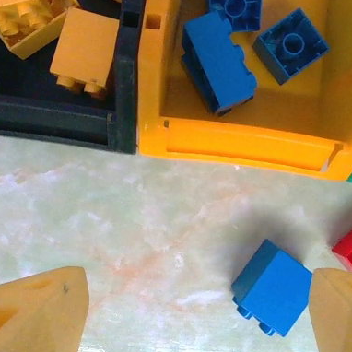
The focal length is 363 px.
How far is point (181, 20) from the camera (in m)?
0.23
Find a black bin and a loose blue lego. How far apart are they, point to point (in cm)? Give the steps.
Black bin: pixel (18, 109), depth: about 18.6 cm
Loose blue lego: pixel (273, 285), depth: about 20.1 cm
Gap in the image plane: about 16.6 cm
Depth gap = 20.1 - 18.6 = 1.5 cm
Total distance = sqrt(gap in the image plane^2 + depth gap^2) = sqrt(16.6^2 + 1.5^2) = 16.7 cm
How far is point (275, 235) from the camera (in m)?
0.23
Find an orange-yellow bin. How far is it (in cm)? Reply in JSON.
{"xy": [240, 150], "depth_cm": 19.7}
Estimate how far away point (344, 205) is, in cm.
23.8
